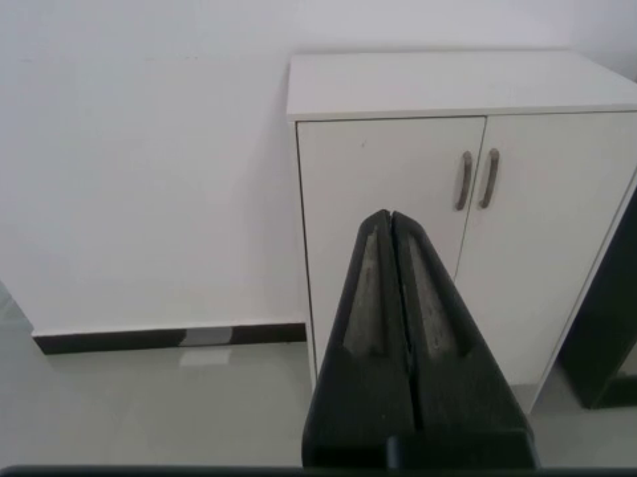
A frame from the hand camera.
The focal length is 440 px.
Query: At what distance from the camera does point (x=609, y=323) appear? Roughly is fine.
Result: 37 inches, roughly.
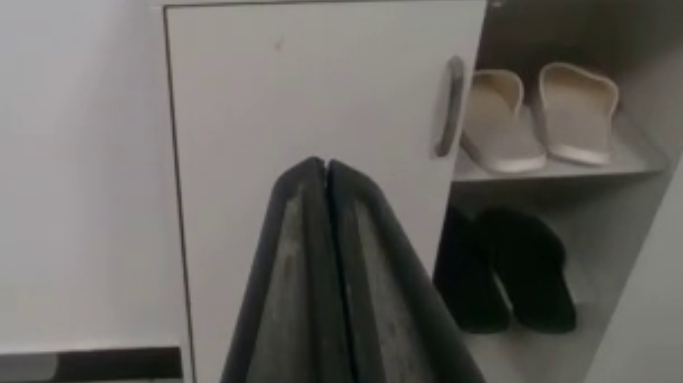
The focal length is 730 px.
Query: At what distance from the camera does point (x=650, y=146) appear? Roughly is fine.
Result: 32 inches, roughly.
